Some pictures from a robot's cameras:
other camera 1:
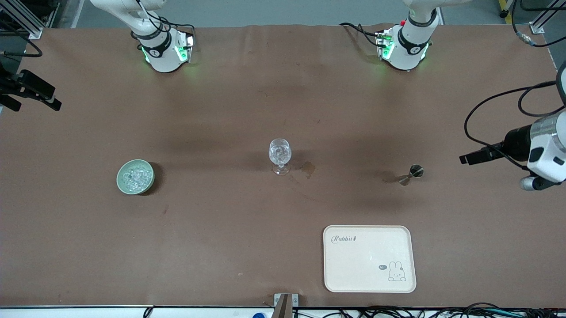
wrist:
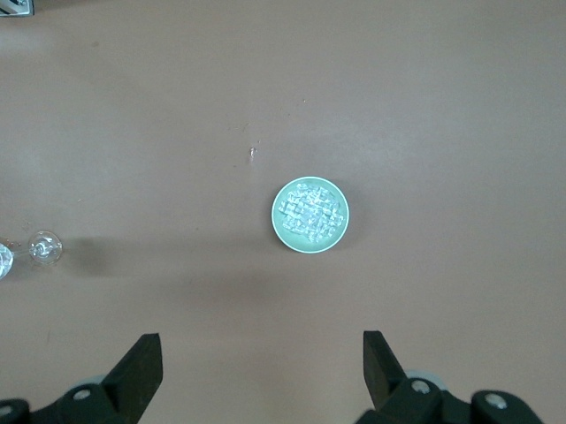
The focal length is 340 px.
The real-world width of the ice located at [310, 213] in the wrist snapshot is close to 10.9 centimetres.
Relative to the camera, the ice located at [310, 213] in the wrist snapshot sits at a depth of 62.5 centimetres.
